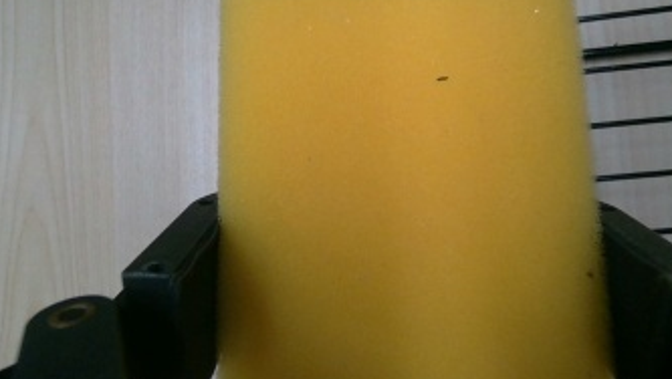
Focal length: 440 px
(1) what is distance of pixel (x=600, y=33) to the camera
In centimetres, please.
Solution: 17.0 centimetres.
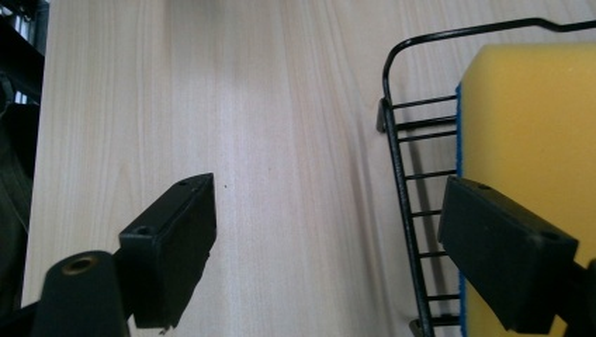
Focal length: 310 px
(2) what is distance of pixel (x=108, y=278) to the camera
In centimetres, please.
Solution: 5.8 centimetres.
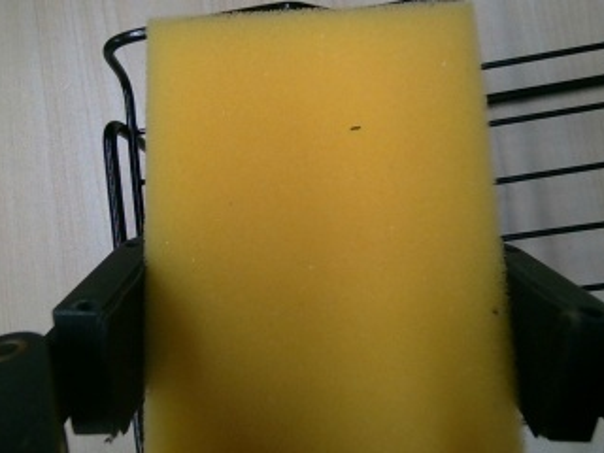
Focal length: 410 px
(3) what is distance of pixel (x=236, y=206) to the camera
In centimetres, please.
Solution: 7.6 centimetres.
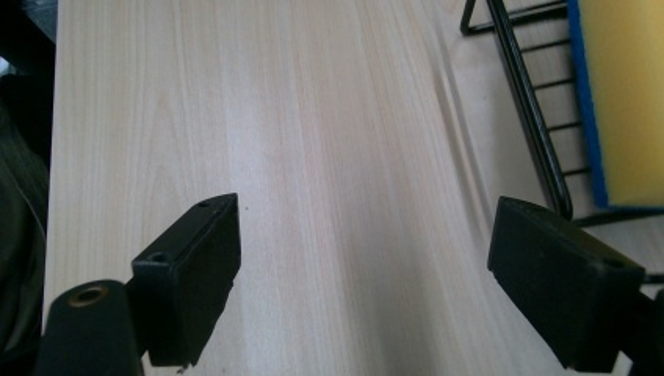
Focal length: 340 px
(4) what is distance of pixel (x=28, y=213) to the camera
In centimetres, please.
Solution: 28.6 centimetres.
